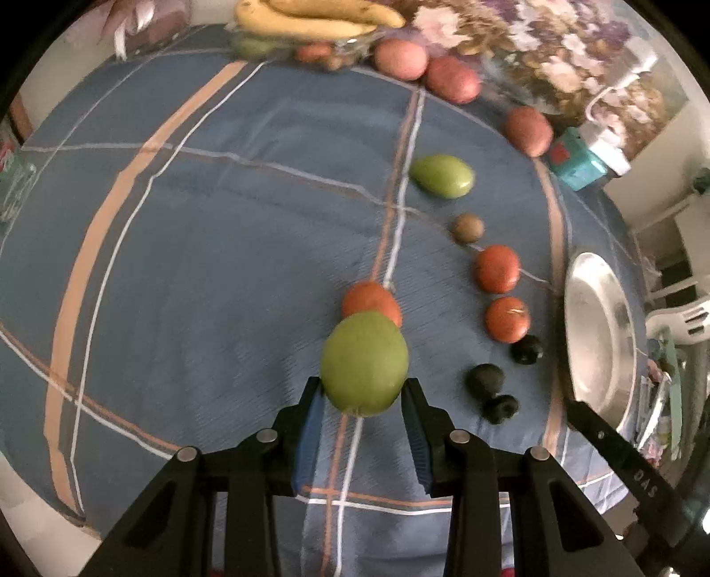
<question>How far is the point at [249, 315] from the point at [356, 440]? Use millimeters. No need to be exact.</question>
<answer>83</answer>
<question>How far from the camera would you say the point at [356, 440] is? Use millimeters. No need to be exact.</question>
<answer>126</answer>
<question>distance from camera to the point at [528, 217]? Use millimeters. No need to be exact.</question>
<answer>193</answer>
